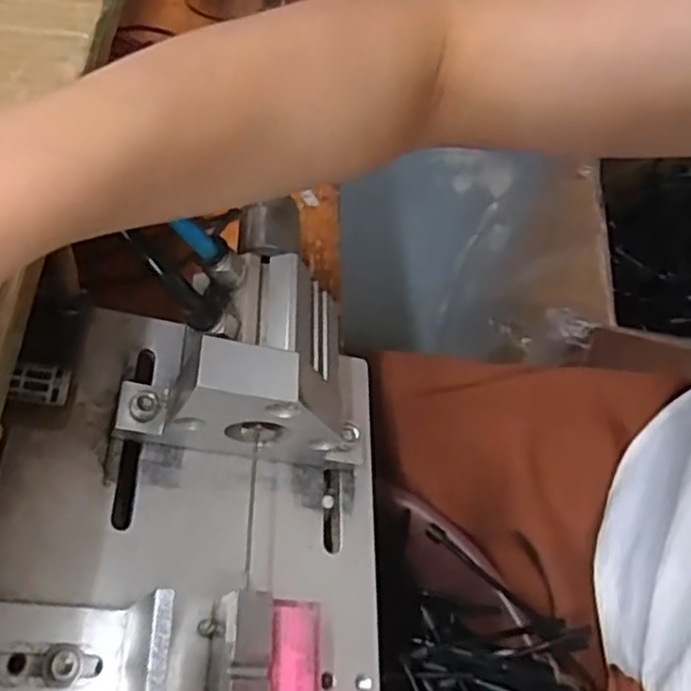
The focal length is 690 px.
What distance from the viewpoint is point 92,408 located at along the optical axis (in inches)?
11.34

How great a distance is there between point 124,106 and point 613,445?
0.408 m

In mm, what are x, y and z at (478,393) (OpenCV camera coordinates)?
(93, 31, 512)

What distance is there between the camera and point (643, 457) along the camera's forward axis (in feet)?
1.520

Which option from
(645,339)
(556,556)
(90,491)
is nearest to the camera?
(90,491)

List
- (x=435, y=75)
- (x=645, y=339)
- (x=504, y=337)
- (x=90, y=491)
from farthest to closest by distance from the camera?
(x=504, y=337) → (x=645, y=339) → (x=90, y=491) → (x=435, y=75)

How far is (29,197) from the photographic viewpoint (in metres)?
0.146

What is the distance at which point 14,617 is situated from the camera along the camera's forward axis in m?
0.244

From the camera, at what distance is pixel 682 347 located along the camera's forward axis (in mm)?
697

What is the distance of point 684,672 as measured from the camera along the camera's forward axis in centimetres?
37.2

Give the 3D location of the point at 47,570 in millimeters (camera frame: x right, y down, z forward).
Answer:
(-109, 81, 259)

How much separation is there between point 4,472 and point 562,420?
357mm

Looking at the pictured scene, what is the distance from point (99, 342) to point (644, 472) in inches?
13.30

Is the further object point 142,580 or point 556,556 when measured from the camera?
point 556,556

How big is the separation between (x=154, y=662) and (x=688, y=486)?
32.4 centimetres

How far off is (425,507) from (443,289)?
1.909 ft

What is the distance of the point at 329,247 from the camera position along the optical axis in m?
0.397

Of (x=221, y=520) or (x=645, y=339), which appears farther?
(x=645, y=339)

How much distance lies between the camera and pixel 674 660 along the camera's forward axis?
1.239ft

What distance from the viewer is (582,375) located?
502 mm

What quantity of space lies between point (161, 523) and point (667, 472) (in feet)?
1.000

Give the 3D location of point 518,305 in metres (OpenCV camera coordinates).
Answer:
(0.192, -0.048, 0.798)
